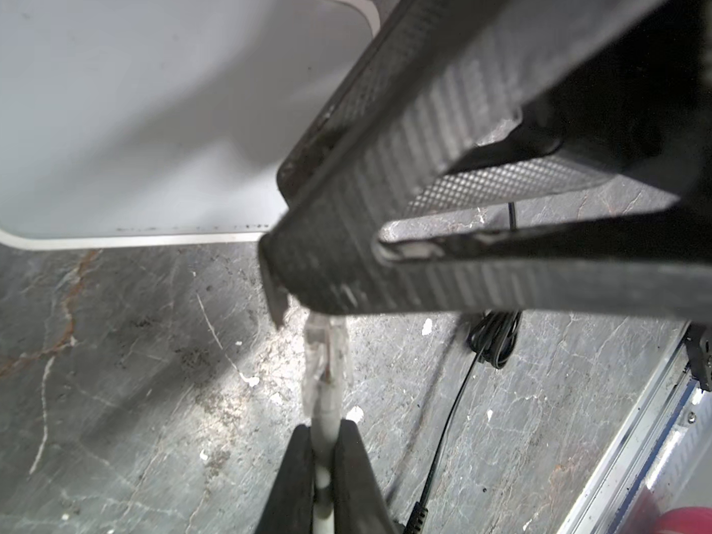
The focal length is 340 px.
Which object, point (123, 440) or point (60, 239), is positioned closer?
point (60, 239)

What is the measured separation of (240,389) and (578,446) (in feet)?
0.813

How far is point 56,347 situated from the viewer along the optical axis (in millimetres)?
91

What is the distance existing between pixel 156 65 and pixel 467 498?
23.3 cm

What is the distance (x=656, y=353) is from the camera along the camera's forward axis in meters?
0.303

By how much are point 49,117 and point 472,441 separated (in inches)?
8.58

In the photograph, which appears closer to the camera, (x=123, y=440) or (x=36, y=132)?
(x=36, y=132)

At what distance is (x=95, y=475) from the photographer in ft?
0.333

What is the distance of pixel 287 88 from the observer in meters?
0.095

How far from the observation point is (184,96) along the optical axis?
81mm

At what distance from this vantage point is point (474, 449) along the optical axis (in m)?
0.197

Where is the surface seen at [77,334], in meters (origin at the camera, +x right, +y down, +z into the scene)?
(-0.083, 0.018, 0.094)

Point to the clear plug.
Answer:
(325, 352)

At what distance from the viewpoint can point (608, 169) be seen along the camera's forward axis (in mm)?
85

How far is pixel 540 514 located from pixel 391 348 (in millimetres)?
177

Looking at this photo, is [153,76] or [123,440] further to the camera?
[123,440]

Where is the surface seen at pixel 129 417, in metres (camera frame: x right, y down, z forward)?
(-0.073, 0.045, 0.104)

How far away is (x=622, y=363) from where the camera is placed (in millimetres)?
274
